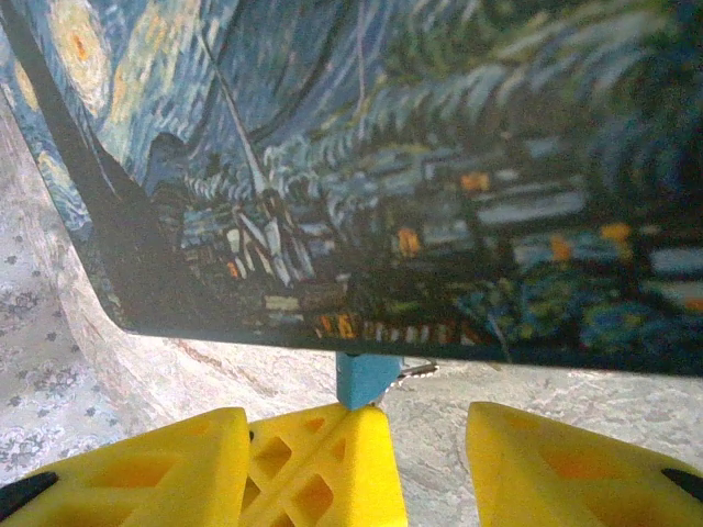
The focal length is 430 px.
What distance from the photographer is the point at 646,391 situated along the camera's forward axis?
10.8 centimetres

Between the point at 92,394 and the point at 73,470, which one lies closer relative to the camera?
the point at 73,470

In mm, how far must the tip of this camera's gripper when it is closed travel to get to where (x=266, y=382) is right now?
158

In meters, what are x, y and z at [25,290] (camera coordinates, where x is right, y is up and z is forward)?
(-0.444, -0.036, 0.576)

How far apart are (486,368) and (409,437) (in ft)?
0.184

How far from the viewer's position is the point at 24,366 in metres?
0.553

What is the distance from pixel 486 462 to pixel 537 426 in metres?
0.012

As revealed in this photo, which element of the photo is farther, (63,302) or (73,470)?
(63,302)

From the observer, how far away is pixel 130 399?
1.510 ft

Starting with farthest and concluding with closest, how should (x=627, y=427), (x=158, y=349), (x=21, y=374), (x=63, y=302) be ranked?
(x=21, y=374) → (x=63, y=302) → (x=158, y=349) → (x=627, y=427)

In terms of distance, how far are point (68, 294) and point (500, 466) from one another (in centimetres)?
52.6

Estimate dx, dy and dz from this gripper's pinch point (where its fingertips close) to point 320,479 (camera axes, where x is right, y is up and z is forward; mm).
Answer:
(-10, -26, 29)

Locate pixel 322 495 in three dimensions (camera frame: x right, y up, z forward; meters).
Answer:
(-0.009, -0.067, 0.122)

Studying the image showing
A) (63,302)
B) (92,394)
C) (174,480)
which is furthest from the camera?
(92,394)

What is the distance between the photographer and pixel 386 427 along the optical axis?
0.439 feet

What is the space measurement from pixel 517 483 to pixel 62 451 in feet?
2.192

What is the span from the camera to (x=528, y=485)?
0.062m

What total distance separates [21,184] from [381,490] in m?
0.494

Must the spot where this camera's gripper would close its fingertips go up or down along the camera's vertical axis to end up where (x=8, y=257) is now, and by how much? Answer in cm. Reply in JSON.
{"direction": "up", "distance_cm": 4.4}

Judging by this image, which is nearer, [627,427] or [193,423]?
[193,423]

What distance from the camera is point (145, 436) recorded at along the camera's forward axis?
0.077 metres

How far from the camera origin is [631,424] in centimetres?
11.3

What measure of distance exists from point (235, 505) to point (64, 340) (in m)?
0.630

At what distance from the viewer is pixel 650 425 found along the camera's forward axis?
0.110 meters

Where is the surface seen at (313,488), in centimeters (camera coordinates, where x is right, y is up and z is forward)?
(-1.1, -6.4, 12.2)

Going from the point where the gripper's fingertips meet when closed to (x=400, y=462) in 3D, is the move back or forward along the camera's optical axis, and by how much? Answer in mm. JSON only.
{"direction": "forward", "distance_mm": 92}

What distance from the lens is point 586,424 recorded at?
12.2 cm
